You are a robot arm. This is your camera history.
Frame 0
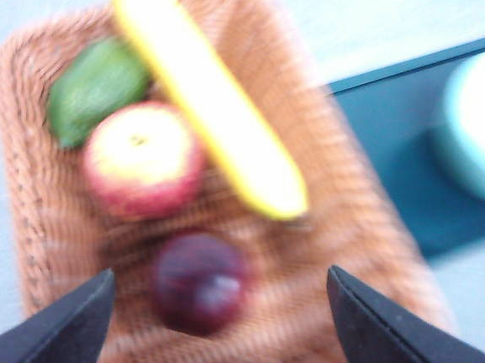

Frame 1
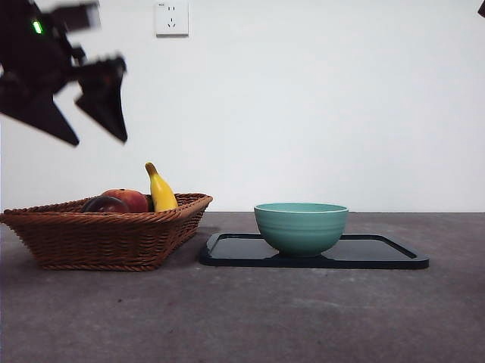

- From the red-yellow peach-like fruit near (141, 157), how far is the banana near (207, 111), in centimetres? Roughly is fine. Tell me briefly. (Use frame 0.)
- approx 6 cm
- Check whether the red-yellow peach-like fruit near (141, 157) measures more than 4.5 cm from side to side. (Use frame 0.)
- yes
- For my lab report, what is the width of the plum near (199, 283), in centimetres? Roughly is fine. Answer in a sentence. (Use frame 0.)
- That'd be about 5 cm.
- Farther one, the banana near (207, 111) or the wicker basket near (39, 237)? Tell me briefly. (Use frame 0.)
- the banana
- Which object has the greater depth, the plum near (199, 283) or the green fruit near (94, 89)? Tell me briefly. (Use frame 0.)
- The green fruit, I'd say.
